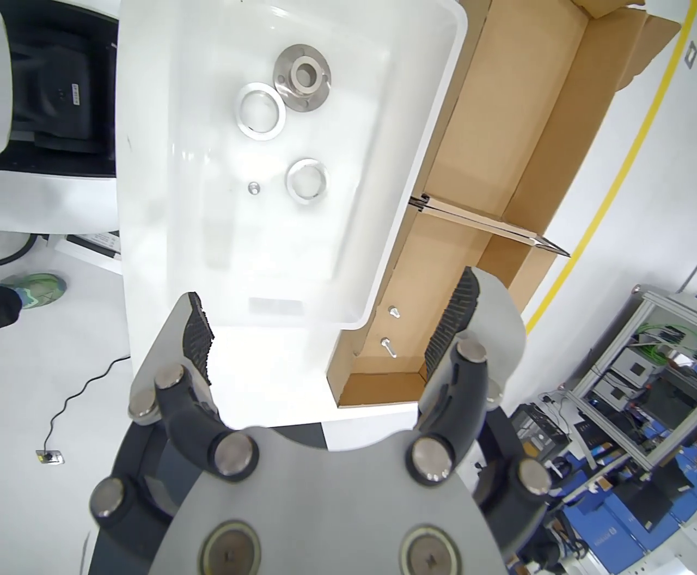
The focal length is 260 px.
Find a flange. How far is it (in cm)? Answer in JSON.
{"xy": [304, 75], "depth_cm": 24.4}
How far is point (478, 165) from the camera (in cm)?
35.1
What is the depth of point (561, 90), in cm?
33.5
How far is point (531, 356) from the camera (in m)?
2.036
